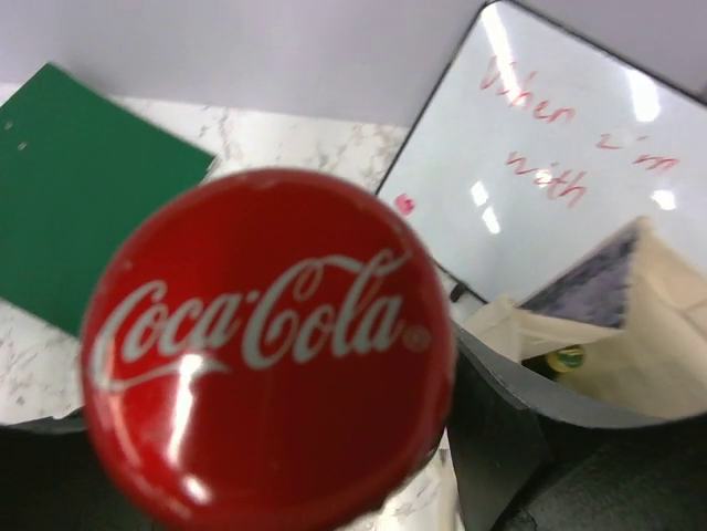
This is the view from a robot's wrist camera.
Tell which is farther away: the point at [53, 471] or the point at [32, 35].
Farther: the point at [32, 35]

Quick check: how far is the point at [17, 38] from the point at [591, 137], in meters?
Around 0.786 meters, point to point.

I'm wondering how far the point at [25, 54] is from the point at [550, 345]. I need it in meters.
The distance is about 0.819 meters.

